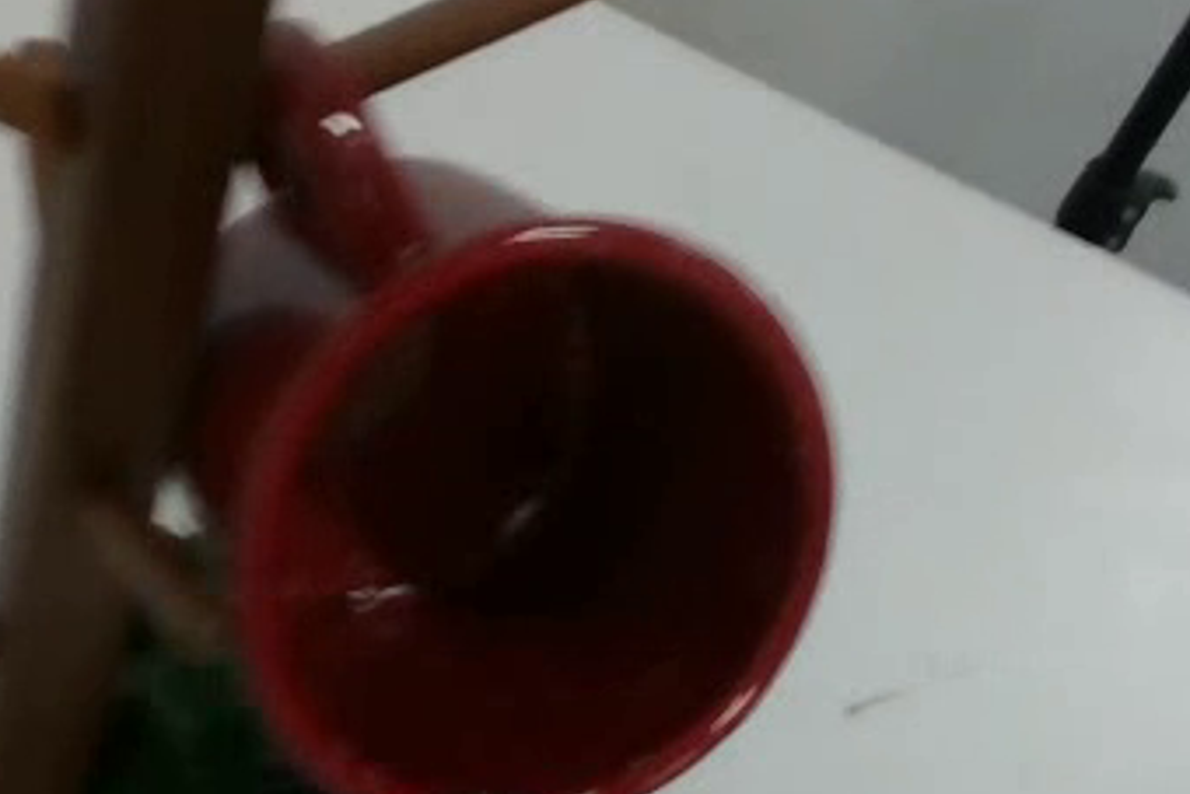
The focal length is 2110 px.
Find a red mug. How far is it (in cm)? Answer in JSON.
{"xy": [509, 452], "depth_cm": 36.9}
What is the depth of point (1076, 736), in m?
0.614
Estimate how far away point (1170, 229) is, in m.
1.150
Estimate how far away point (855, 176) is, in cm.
75.2
